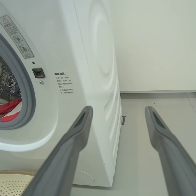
distance from camera to the spot at pixel (31, 26): 23.6 cm.
the spot at pixel (78, 83) z-depth: 26.9 cm.
the spot at pixel (75, 153) camera range: 7.6 cm.
farther from viewpoint the spot at pixel (17, 12) vs the spot at pixel (132, 151): The spot at pixel (132, 151).
d(the spot at pixel (31, 26), the spot at pixel (75, 153)): 23.9 cm.
the spot at pixel (136, 181) depth value: 49.6 cm.
